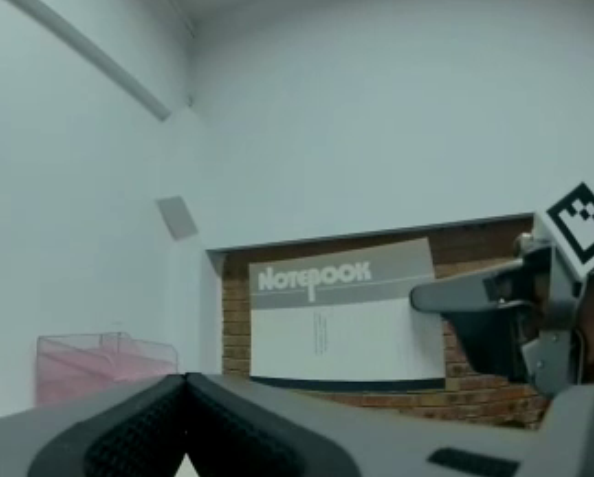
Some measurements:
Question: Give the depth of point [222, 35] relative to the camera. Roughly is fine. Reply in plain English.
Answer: The camera sees point [222, 35] at a depth of 1.55 m.

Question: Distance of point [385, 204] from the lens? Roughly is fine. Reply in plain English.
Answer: Relative to the camera, point [385, 204] sits at a depth of 1.17 m.

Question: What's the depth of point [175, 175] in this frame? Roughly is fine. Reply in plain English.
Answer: The depth at point [175, 175] is 1.16 m.

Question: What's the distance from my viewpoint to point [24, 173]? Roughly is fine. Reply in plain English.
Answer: The camera sees point [24, 173] at a depth of 0.51 m.

